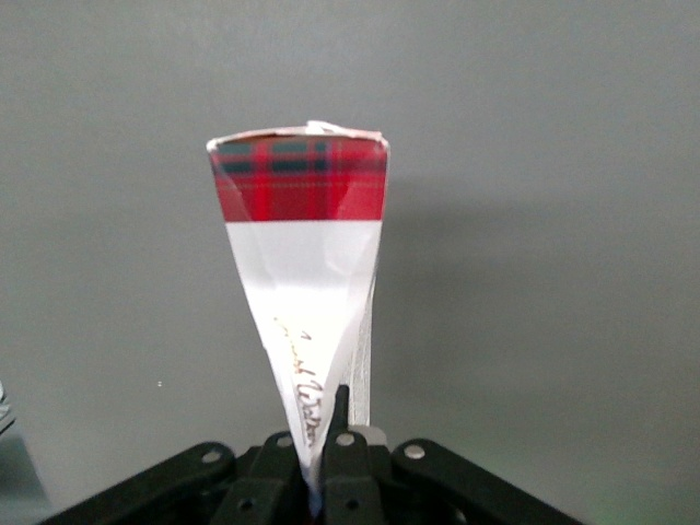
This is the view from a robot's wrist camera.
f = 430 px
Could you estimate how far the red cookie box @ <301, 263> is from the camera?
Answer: Depth: 12.2 centimeters.
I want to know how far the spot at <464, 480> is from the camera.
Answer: Close to 9.8 centimeters.
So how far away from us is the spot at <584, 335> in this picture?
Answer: The camera is 47.5 centimeters from the spot at <584, 335>.
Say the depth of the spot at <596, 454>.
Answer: Its depth is about 53.3 centimeters.
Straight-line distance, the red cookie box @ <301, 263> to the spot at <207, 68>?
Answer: Straight line: 33.7 centimeters.
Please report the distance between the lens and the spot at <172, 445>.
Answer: Roughly 52.8 centimeters.
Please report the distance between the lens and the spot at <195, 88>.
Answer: About 38.7 centimeters from the camera.
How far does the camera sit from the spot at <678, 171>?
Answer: The camera is 41.2 centimeters from the spot at <678, 171>.
